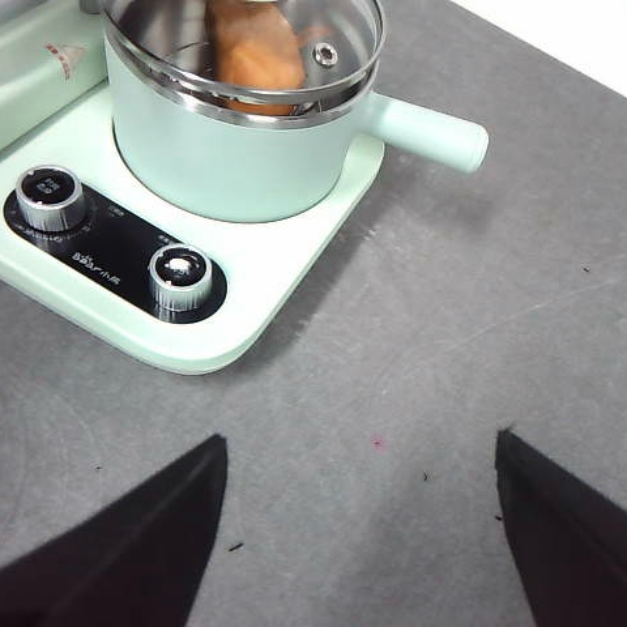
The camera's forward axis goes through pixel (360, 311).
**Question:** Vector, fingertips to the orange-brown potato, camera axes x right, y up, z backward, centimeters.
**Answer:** -5.8, 18.1, -21.6

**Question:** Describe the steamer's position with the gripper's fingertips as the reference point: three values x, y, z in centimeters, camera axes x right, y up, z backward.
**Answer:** -6.9, 11.9, -19.4

